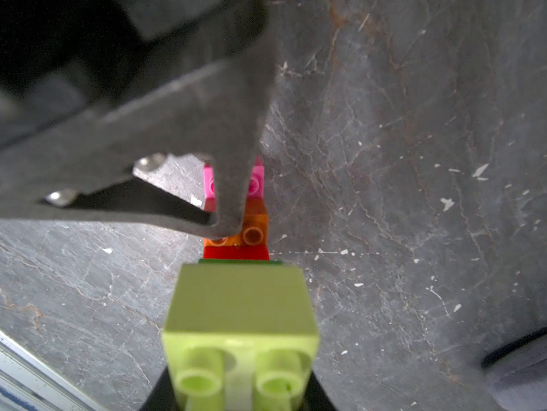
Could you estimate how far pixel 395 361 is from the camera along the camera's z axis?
26.1 cm

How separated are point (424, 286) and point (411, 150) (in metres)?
0.119

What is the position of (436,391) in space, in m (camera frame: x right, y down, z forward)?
(0.192, 0.207, 0.306)

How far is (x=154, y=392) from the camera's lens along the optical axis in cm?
6.0

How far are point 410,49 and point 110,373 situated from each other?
0.329 meters

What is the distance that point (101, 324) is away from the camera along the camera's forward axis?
0.173 metres

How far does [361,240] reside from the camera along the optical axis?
17.7 centimetres

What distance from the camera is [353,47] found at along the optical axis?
0.392 ft

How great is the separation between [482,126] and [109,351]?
0.317 m

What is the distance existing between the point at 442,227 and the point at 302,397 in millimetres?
166

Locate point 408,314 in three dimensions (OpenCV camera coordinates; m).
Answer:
(0.118, 0.091, 0.226)

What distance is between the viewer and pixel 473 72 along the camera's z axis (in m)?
0.137

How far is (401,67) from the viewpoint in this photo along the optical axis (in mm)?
128

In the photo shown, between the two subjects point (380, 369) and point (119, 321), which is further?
point (380, 369)

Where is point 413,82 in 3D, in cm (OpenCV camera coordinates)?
(7.2, -6.0, 13.3)

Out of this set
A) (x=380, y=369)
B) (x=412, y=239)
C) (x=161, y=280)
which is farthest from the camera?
(x=380, y=369)

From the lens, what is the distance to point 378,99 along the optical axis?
0.437ft

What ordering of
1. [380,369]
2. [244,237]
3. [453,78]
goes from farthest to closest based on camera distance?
[380,369] > [453,78] > [244,237]

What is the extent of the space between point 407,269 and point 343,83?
145mm

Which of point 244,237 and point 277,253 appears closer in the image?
point 244,237

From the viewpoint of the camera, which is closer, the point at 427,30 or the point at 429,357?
the point at 427,30

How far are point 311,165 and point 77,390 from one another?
30.6 cm

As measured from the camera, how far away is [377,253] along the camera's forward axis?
0.607 feet
